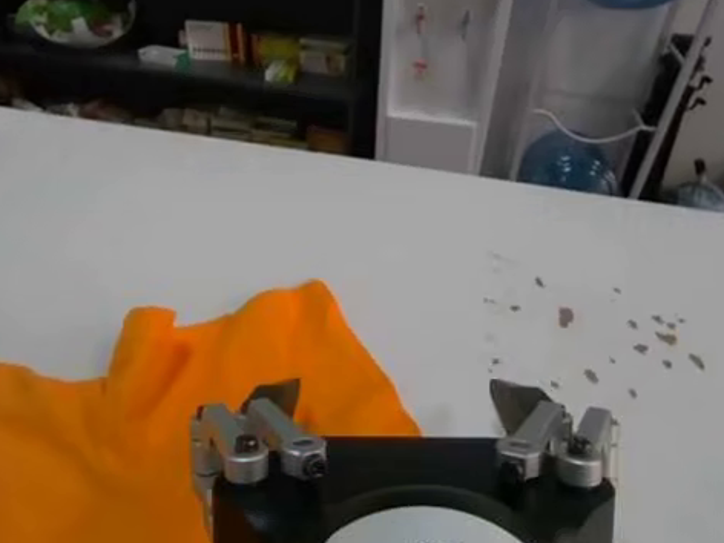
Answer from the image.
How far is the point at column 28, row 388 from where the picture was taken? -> 23.9 cm
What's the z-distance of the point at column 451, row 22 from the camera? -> 117.9 cm
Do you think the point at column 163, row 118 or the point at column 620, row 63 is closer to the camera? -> The point at column 620, row 63
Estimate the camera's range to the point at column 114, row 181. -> 38.5 cm
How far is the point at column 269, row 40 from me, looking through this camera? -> 157.8 cm
